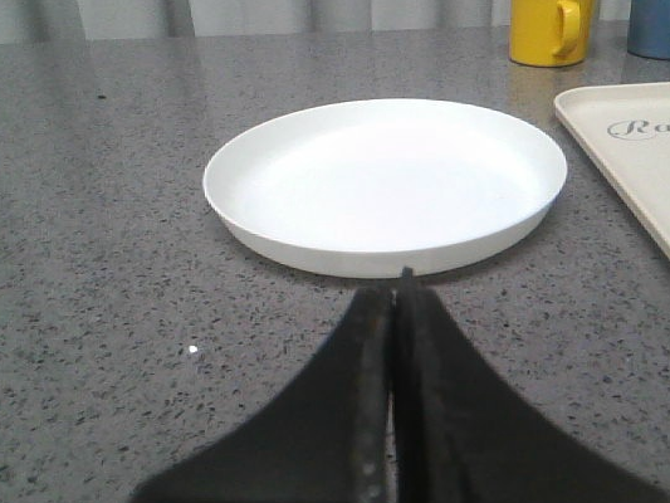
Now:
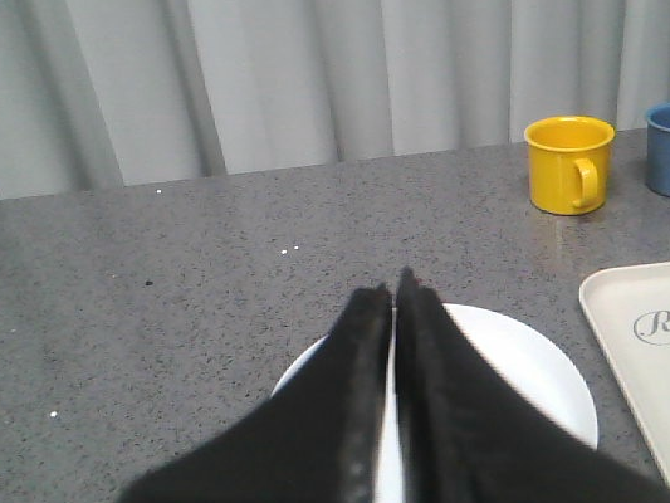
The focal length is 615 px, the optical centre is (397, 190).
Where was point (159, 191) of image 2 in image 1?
[121, 46]
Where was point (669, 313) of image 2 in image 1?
[645, 122]
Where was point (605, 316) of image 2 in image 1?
[580, 123]
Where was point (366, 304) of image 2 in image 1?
on the gripper
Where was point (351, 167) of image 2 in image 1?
[326, 35]
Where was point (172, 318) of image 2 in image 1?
[124, 122]
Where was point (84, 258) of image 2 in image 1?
[35, 85]
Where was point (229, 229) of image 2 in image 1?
[192, 70]
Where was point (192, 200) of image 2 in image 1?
[156, 52]
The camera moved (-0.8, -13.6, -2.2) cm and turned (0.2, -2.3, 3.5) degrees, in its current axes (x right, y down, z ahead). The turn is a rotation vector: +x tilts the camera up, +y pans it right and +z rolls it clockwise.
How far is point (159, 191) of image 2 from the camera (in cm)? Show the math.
Match in image 1: (121, 46)
Lens distortion: small
Corrected for the turn = (121, 46) rotated by (-0.2, 2.3, -3.5) degrees = (142, 67)
Disparity in y = 67 - 191 = -124 px
Pixels from centre = 67 - 190 = -123 px
Depth = (focal length * move down - pixels from centre * move ahead) / disparity = (615 * (-13.6) - (-123) * (-2.2)) / (-124) = (-8364 - 270.6) / (-124) = -8634.6 / (-124) = 69.6 cm
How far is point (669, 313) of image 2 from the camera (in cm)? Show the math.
Match in image 1: (645, 122)
Lens distortion: small
Corrected for the turn = (645, 122) rotated by (-0.2, 2.3, -3.5) degrees = (669, 107)
Disparity in y = 107 - 313 = -206 px
Pixels from centre = 107 - 190 = -83 px
Depth = (focal length * move down - pixels from centre * move ahead) / disparity = (615 * (-13.6) - (-83) * (-2.2)) / (-206) = (-8364 - 182.6) / (-206) = -8546.6 / (-206) = 41.5 cm
